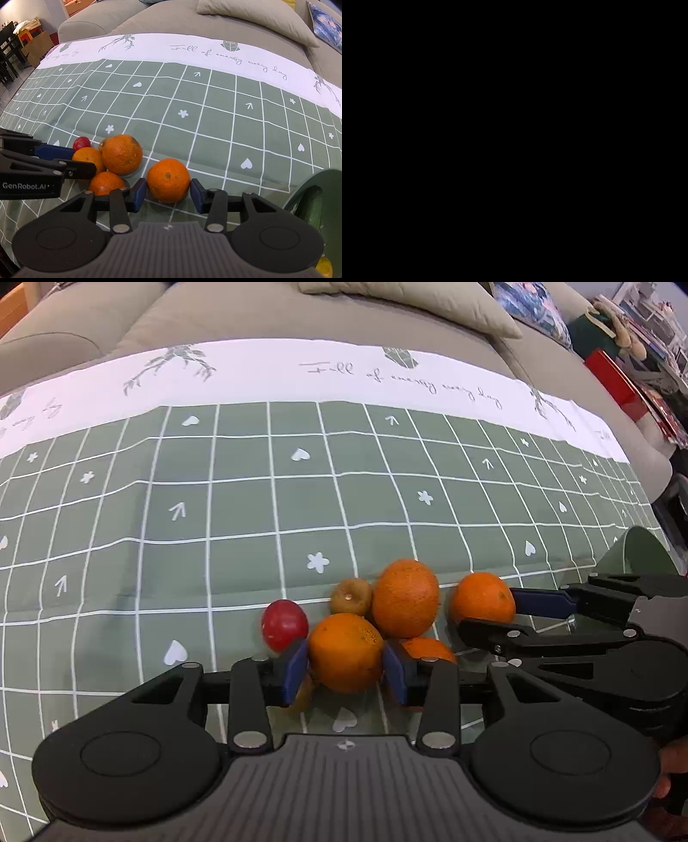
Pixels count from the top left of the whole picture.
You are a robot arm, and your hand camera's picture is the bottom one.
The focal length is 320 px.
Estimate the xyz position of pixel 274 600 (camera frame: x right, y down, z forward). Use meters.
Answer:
(-0.043, 0.019, 0.191)

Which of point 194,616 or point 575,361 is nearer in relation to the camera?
point 194,616

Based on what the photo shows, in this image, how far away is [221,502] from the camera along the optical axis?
21.0cm

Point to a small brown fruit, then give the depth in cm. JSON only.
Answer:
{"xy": [351, 597], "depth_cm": 18.3}

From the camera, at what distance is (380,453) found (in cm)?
26.1

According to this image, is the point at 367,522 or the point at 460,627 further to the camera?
the point at 367,522

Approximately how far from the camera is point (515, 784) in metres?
0.042

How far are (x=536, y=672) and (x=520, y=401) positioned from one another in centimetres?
45.4

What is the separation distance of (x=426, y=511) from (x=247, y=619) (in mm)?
156

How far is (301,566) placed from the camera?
20.3cm

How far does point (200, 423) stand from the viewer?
0.237 metres

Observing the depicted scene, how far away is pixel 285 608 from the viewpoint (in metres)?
0.171

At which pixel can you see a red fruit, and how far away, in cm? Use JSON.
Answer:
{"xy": [285, 625], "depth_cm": 16.7}

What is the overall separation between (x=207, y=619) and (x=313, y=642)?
0.233 feet

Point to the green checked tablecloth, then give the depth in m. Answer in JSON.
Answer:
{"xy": [241, 523], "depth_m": 0.207}

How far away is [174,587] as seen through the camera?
17.9 cm

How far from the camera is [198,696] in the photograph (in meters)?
0.081

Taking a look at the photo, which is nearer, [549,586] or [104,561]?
[104,561]

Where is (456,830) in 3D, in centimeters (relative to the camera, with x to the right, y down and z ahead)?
(1.8, 4.2, 3.6)

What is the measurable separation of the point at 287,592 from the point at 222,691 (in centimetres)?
10.7
